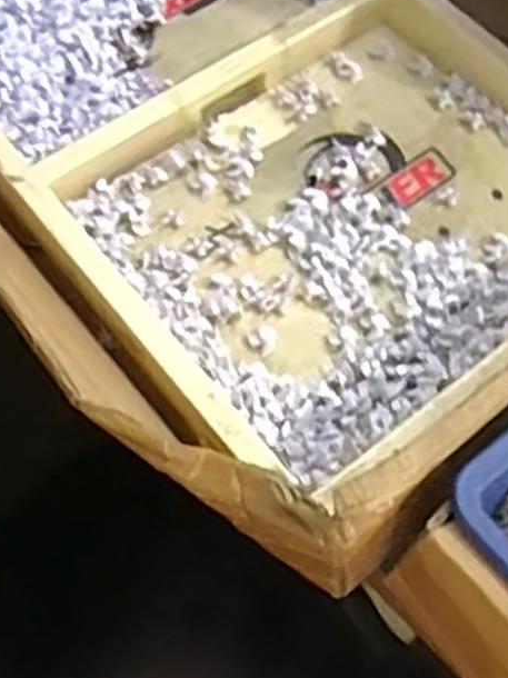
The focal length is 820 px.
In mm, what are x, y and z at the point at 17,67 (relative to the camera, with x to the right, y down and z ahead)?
(-97, -111, 331)

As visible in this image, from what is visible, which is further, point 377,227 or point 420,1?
point 420,1

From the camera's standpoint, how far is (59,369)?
0.848 ft

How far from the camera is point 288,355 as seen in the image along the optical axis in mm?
289

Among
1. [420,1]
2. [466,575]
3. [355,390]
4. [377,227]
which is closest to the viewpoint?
[466,575]

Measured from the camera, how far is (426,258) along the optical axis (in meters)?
0.31

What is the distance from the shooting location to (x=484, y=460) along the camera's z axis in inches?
8.74

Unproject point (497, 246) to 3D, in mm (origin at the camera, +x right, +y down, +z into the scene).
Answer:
(91, -35, 311)

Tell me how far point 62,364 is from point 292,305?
0.09 m

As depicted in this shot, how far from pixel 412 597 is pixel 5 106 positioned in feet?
0.78

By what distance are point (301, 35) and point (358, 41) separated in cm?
3.7

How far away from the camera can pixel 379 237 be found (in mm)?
311

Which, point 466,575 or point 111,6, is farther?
point 111,6

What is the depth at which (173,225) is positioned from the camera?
12.27 inches

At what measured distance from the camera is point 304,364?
11.37 inches

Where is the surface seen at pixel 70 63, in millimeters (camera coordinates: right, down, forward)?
(-77, -115, 340)

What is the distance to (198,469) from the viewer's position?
24.5 centimetres

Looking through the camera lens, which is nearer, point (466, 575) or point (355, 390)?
point (466, 575)

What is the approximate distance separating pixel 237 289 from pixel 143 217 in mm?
47

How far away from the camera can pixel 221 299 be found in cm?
29.7

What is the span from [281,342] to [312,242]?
0.04 m

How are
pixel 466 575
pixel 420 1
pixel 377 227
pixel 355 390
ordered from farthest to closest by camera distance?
pixel 420 1, pixel 377 227, pixel 355 390, pixel 466 575

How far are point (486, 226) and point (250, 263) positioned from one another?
0.303ft
